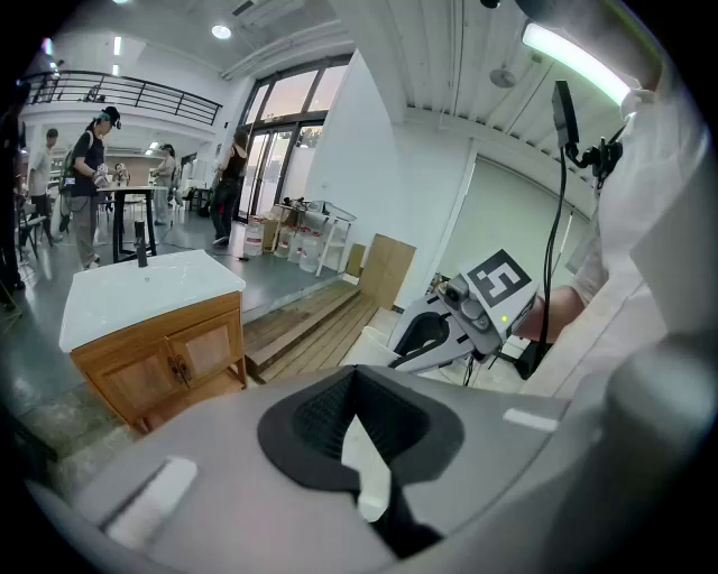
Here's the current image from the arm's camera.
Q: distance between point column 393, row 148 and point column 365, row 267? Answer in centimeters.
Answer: 173 centimetres
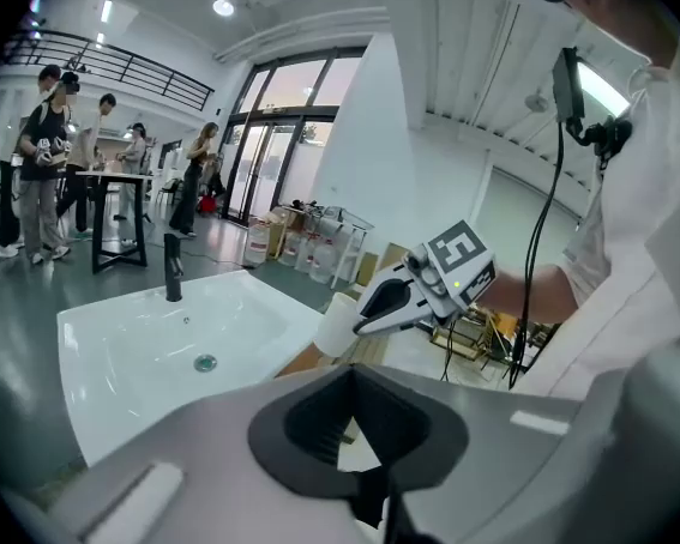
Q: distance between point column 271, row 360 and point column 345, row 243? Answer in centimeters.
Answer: 192 centimetres
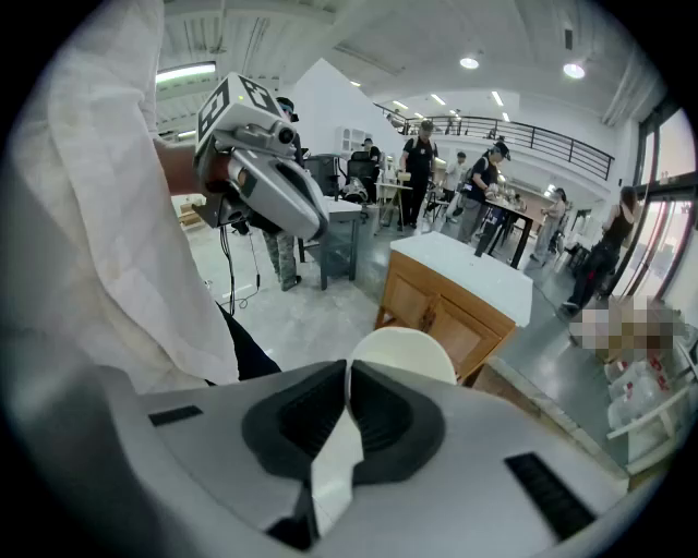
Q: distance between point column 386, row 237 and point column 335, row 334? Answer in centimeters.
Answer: 161 centimetres
